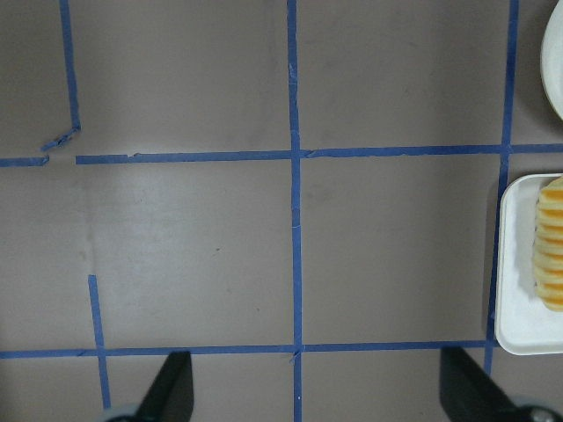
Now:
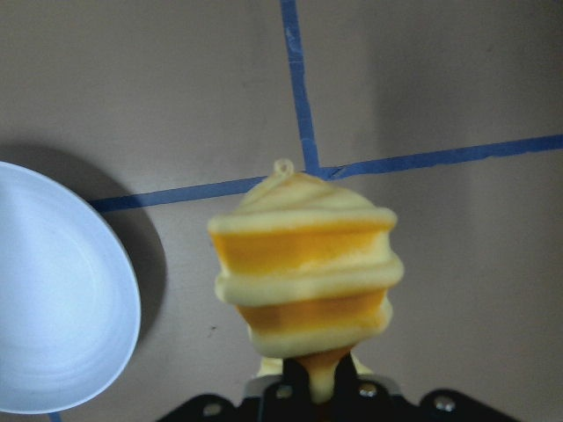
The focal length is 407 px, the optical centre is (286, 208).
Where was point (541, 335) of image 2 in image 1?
[431, 276]
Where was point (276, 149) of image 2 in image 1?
[275, 135]
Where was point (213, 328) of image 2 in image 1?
[218, 249]
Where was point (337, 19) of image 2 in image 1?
[319, 63]
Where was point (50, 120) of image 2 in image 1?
[137, 99]
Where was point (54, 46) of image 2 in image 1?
[148, 55]
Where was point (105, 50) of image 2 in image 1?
[179, 62]
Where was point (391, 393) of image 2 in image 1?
on the gripper
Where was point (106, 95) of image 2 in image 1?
[175, 89]
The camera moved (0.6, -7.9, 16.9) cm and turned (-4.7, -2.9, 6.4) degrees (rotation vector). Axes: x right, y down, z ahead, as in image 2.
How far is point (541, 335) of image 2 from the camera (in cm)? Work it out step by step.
Match in image 1: (431, 276)
Lens distortion: small
Corrected for the turn = (431, 276) rotated by (4.7, 2.9, -6.4) degrees = (458, 225)
Disparity in y = 225 − 335 = -110 px
Pixels from centre = 225 − 208 = 17 px
Depth = (focal length × move down − pixels from centre × move ahead) ÷ disparity = (407 × (-7.9) − 17 × 16.9) ÷ (-110) = (-3215.3 − 287.3) ÷ (-110) = -3502.6 ÷ (-110) = 31.8 cm
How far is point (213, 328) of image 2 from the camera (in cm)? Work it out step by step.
Match in image 1: (218, 249)
Lens distortion: small
Corrected for the turn = (218, 249) rotated by (4.7, 2.9, -6.4) degrees = (242, 221)
Disparity in y = 221 − 328 = -107 px
Pixels from centre = 221 − 208 = 13 px
Depth = (focal length × move down − pixels from centre × move ahead) ÷ disparity = (407 × (-7.9) − 13 × 16.9) ÷ (-107) = (-3215.3 − 219.7) ÷ (-107) = -3435 ÷ (-107) = 32.1 cm
